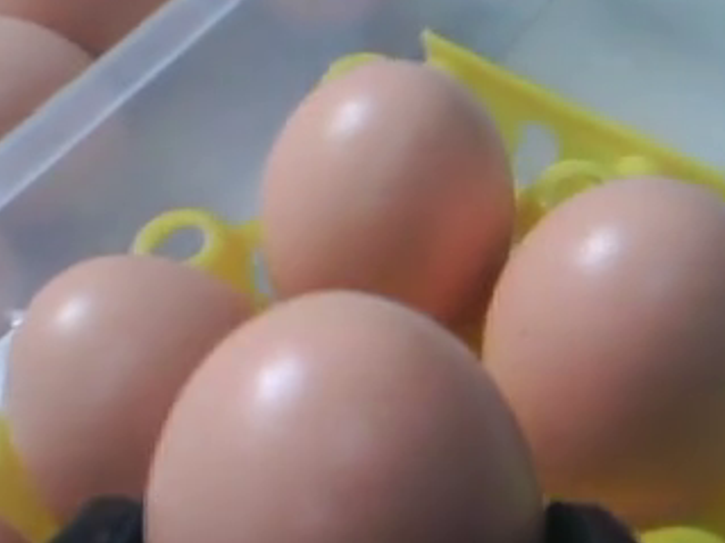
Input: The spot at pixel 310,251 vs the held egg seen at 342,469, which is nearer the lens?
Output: held egg seen at 342,469
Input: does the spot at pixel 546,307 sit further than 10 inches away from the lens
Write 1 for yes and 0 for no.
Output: 0
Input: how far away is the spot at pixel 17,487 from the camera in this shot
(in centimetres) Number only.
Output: 16.0
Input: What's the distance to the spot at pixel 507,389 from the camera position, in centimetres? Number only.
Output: 15.5
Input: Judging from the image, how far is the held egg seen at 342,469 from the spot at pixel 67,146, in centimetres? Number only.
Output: 9.6
